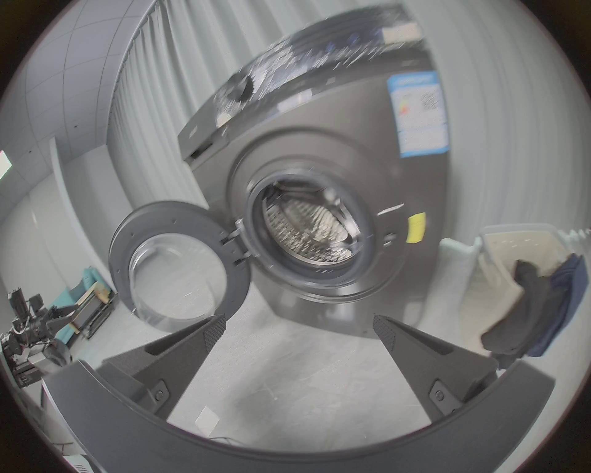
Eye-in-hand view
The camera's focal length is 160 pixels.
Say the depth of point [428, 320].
0.454 metres
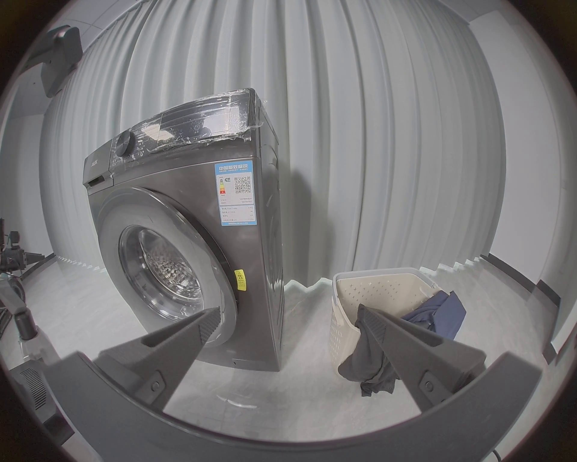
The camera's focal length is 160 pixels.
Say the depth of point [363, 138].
0.664 metres
